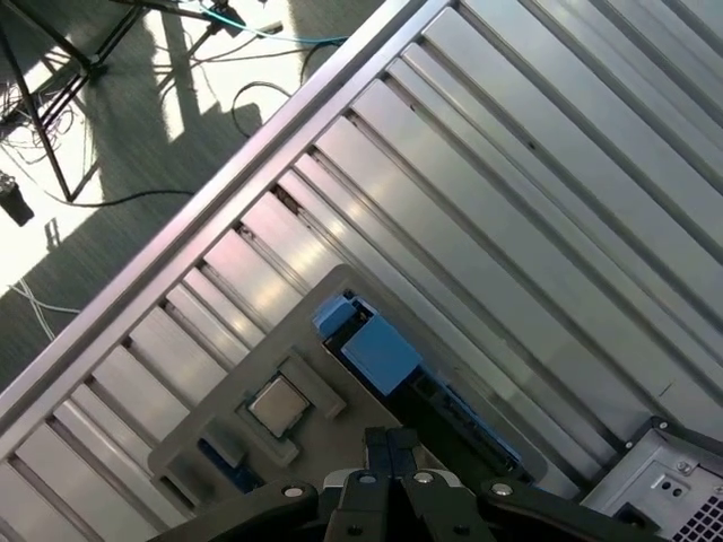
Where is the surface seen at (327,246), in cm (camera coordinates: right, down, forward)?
(-2.4, -2.2, 33.7)

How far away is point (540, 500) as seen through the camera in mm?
103

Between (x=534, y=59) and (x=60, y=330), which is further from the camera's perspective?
(x=60, y=330)

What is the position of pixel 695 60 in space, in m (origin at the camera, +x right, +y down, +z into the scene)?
(0.261, -0.168, 0.344)

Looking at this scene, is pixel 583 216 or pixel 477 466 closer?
pixel 477 466

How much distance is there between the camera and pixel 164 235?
0.333 m

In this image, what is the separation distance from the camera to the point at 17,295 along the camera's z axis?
1156 millimetres

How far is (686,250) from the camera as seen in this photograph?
0.339 m

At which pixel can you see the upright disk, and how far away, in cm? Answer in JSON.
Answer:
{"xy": [381, 353], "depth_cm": 17.6}

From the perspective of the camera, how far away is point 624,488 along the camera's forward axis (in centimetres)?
31.8

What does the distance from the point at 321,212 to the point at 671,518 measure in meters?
0.307

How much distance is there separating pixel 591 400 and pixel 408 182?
0.704 feet

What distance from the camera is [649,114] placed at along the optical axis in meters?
0.342

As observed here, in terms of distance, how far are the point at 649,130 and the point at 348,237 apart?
0.808 feet

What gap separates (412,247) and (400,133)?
8.7cm

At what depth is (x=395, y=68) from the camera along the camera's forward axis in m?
0.341

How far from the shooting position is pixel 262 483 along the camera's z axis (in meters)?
0.317

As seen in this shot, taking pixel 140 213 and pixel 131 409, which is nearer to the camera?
pixel 131 409
